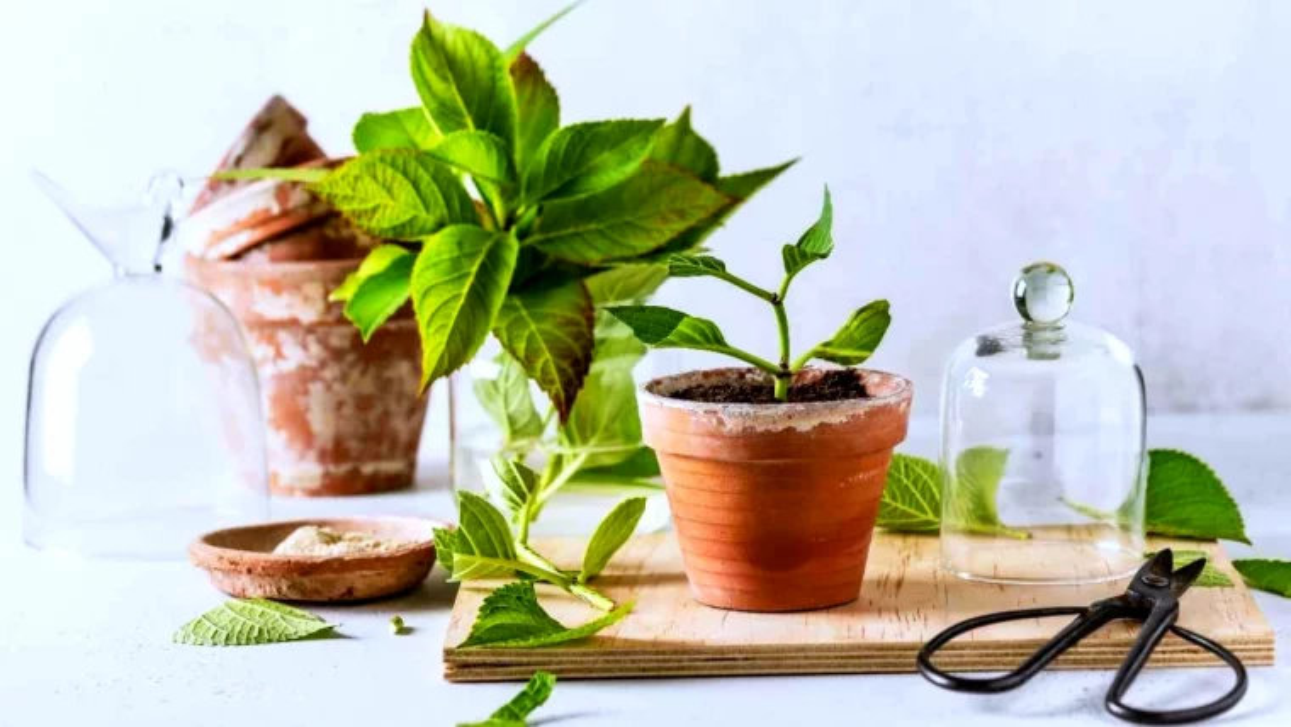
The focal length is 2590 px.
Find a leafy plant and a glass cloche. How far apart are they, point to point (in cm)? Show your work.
Leafy plant: pixel (714, 338), depth ≈ 111.2 cm
Glass cloche: pixel (140, 401), depth ≈ 140.0 cm
Offset in the image plane ≈ 30.4 cm
Depth offset = 140.0 − 111.2 = 28.8 cm
Distance = √(offset in the image plane² + depth offset²) = √(30.4² + 28.8²) = 41.9 cm
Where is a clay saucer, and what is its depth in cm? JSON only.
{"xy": [315, 573], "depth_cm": 117.8}
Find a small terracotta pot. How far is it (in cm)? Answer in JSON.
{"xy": [773, 488], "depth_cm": 110.7}
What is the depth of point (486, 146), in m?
1.242
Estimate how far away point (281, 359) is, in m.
1.506
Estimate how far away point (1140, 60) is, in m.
1.787
